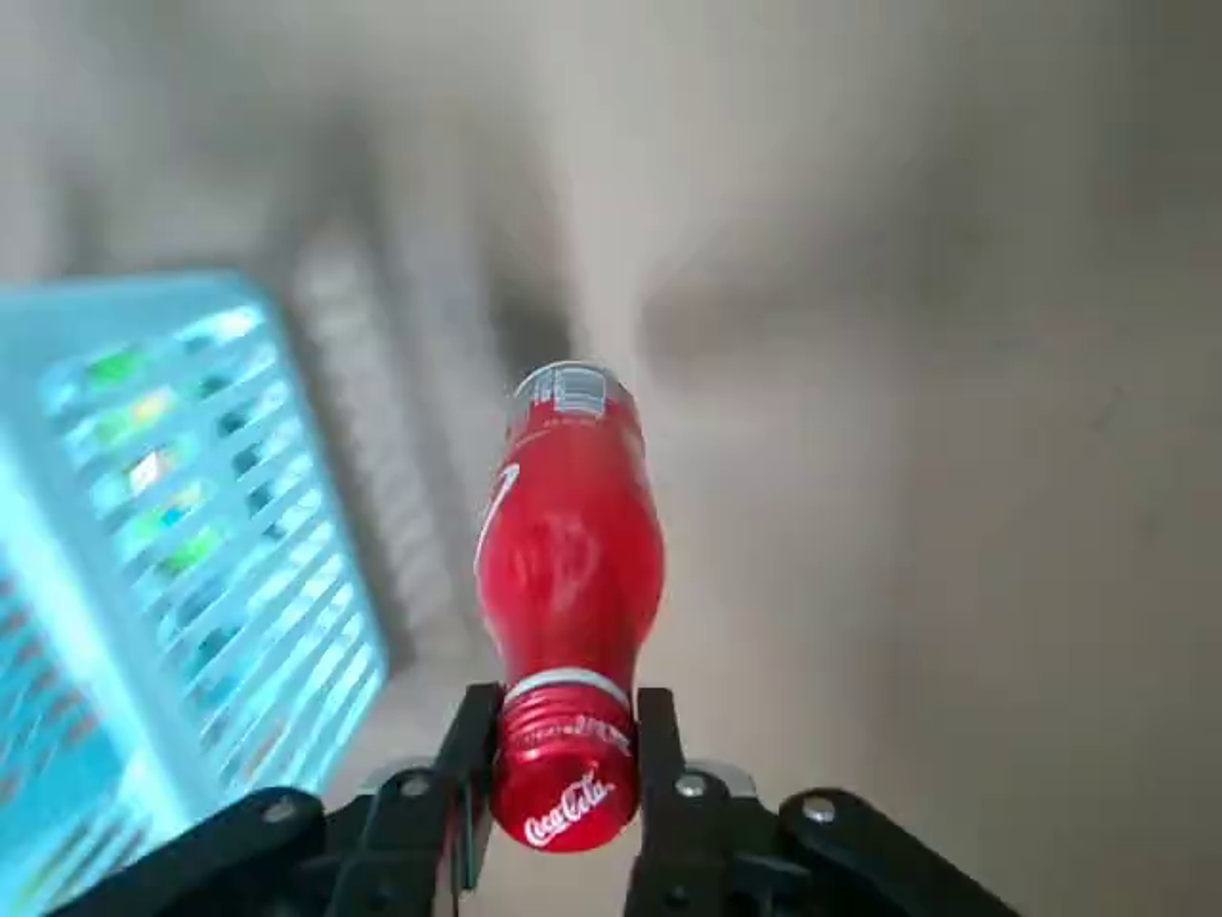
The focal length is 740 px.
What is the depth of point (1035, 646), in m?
0.36
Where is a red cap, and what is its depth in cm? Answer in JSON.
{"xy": [566, 765], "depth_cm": 13.0}
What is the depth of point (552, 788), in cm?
13.0
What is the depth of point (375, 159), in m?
0.33
